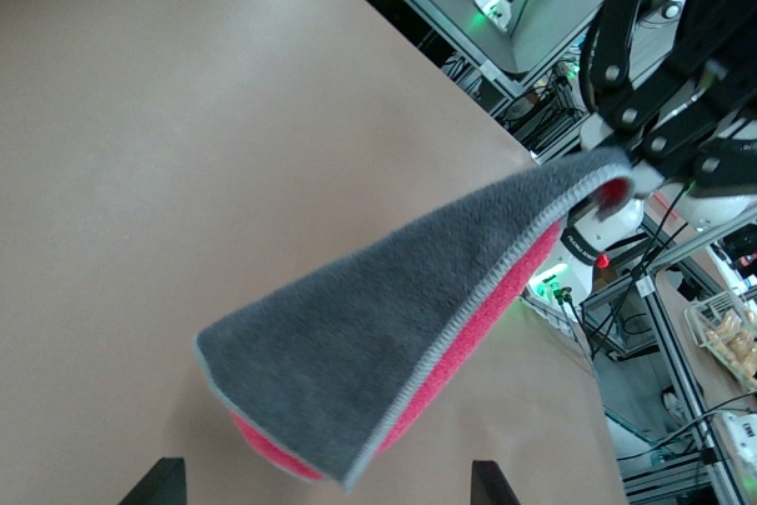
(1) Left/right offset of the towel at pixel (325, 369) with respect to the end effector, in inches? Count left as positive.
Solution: 0.4
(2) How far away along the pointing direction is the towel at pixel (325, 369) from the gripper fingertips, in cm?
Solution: 11.6
